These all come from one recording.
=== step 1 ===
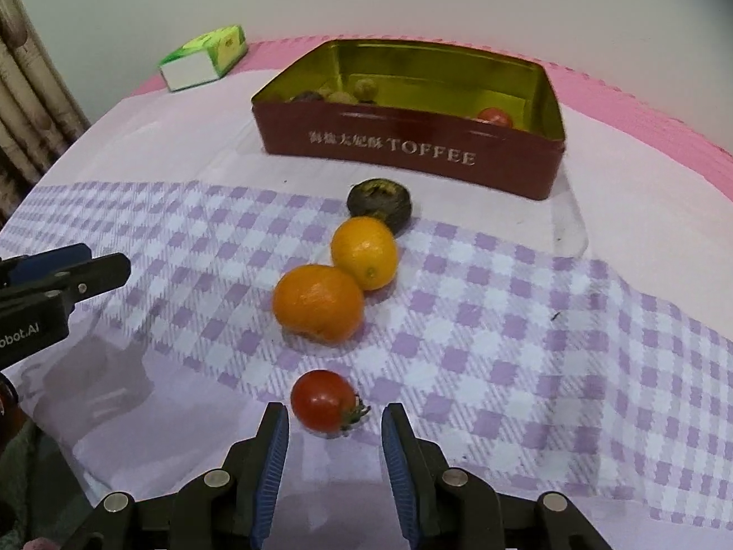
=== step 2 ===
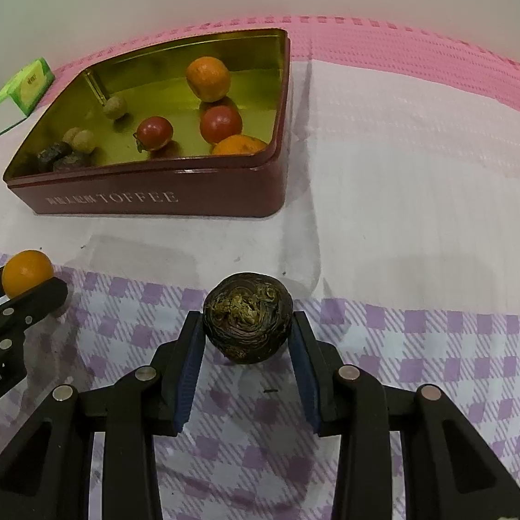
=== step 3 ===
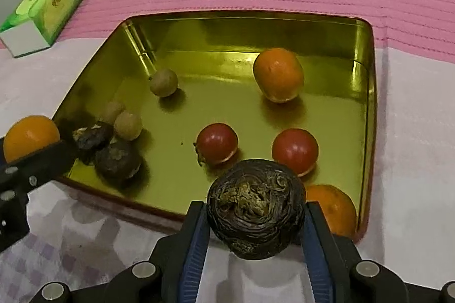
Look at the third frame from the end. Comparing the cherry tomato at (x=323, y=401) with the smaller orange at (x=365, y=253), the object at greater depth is the smaller orange.
